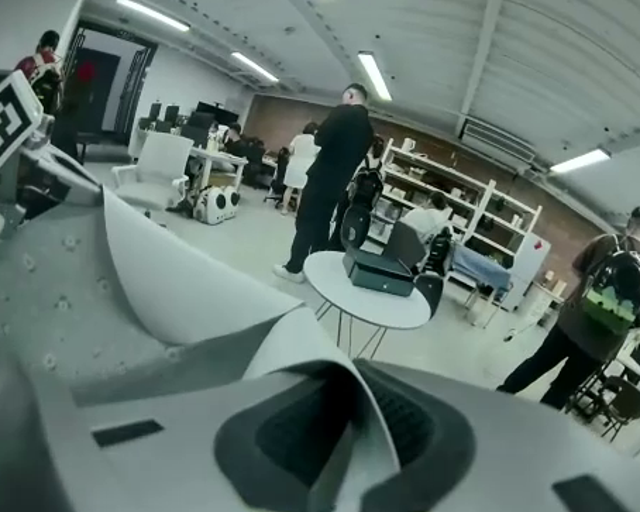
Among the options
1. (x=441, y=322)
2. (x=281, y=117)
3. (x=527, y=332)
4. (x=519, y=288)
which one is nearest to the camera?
(x=441, y=322)

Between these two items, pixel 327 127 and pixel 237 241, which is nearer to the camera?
pixel 327 127

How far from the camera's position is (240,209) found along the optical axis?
3.336 metres

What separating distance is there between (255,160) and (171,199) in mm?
3635

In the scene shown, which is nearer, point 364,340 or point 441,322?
point 364,340

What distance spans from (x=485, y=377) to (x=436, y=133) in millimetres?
4153

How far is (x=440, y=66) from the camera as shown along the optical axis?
6.338ft

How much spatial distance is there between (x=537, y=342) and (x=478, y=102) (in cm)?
387.6

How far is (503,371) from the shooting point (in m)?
1.480

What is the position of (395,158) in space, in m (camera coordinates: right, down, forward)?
(1.488, -1.984, 3.913)

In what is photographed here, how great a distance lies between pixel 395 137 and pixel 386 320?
4.511 metres

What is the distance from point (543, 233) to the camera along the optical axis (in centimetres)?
283.0

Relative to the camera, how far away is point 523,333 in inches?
94.21

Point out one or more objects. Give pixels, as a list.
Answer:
- cloth (375, 437)

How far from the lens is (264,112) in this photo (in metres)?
5.059

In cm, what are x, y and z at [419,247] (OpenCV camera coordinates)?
(82.2, -7.0, 165.0)

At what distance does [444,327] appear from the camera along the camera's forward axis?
199.3cm

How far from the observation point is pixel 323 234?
1868mm
